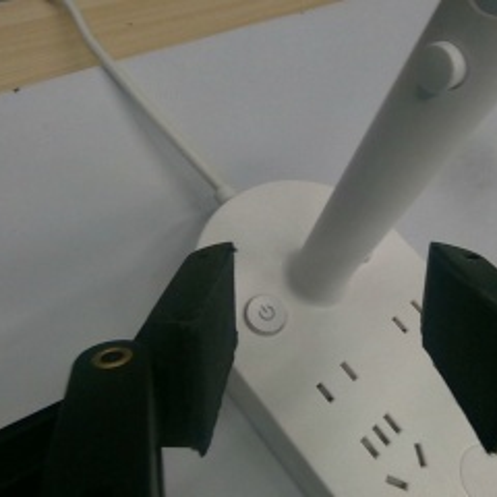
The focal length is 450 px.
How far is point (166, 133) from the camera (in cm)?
22.8
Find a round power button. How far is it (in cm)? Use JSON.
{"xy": [266, 311], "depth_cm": 17.0}
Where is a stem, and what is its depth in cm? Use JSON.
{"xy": [390, 145], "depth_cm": 10.8}
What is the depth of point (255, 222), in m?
0.190
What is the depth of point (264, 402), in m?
0.157
